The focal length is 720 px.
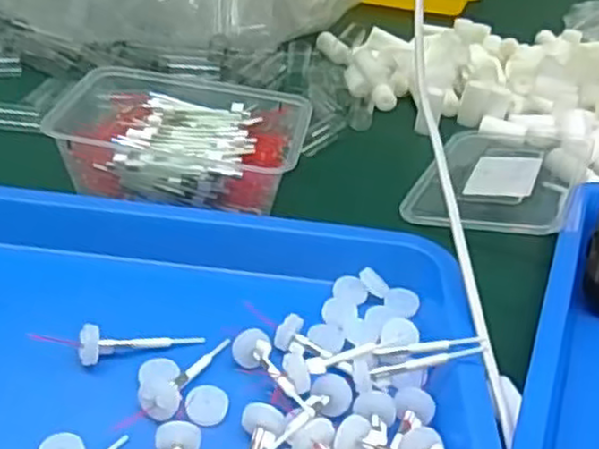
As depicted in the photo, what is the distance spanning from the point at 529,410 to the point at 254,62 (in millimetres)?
441

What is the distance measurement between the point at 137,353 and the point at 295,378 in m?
0.090

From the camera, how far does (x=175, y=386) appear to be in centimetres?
36.0

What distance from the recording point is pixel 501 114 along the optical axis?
2.169 ft

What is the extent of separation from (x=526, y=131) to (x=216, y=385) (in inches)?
15.84

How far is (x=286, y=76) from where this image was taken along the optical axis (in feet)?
2.237

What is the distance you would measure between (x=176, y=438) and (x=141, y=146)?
0.223 m

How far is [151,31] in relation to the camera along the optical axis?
2.224ft

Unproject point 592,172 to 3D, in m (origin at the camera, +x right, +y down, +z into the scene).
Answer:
(0.238, -0.043, 0.587)

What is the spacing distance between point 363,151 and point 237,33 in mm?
187

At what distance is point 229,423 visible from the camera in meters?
0.357

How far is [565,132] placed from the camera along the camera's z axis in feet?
2.075

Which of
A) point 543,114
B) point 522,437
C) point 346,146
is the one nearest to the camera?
point 522,437

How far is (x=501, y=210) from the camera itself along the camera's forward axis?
50.9cm

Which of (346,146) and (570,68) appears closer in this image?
(346,146)

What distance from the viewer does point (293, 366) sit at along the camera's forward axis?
1.184ft

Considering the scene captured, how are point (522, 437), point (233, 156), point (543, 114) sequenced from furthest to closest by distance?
1. point (543, 114)
2. point (233, 156)
3. point (522, 437)

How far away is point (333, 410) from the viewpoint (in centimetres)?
35.6

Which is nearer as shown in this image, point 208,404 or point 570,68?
point 208,404

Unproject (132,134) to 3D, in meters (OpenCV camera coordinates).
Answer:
(-0.116, -0.062, 0.494)

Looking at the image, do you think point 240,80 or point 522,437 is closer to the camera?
point 522,437

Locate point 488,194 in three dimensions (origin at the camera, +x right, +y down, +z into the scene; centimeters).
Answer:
(14.2, -2.3, 54.0)

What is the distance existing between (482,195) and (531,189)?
0.036 meters
